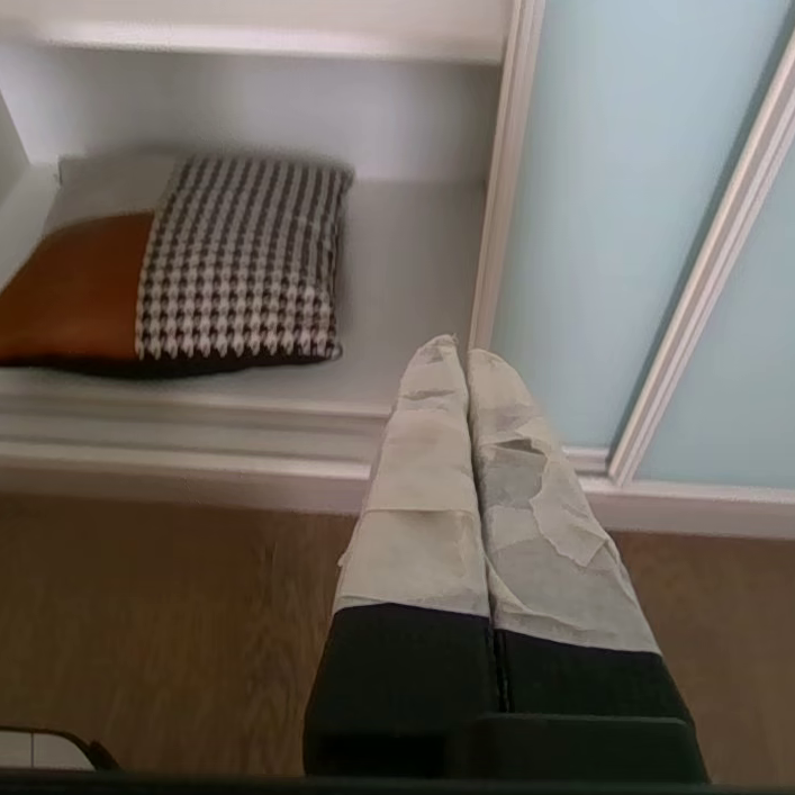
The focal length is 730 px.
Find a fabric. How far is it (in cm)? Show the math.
Position in the image: (241, 256)
Endpoints: (144, 257), (336, 272)
Apparent span = √((336 − 144)² + (272 − 257)²) = 193 px
Physical span ≈ 23.7 cm
Distance = focal length × physical span ÷ apparent span = 730 × 23.7 ÷ 193 = 89.6 cm
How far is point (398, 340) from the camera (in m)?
0.98
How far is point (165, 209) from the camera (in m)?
0.94
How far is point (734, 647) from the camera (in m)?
0.83
